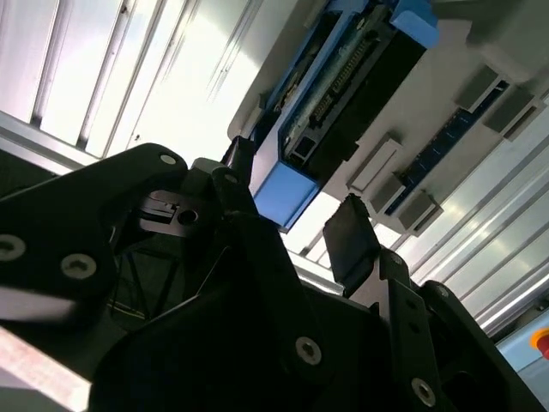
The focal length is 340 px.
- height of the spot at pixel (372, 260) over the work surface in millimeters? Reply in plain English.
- Relative to the work surface, the height of the spot at pixel (372, 260) is 196 mm.
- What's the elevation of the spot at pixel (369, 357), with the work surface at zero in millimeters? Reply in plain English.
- Measured up from the work surface, the spot at pixel (369, 357) is at 239 mm.
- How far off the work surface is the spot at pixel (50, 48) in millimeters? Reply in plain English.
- Relative to the work surface, the height of the spot at pixel (50, 48) is 0 mm.
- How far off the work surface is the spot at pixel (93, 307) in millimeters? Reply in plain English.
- Relative to the work surface, the height of the spot at pixel (93, 307) is 248 mm.
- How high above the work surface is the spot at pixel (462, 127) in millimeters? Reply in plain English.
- Relative to the work surface, the height of the spot at pixel (462, 127) is 29 mm.
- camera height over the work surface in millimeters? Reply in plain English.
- The camera is 290 mm above the work surface.
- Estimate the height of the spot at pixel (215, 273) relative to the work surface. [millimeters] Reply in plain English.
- Measured up from the work surface, the spot at pixel (215, 273) is at 220 mm.
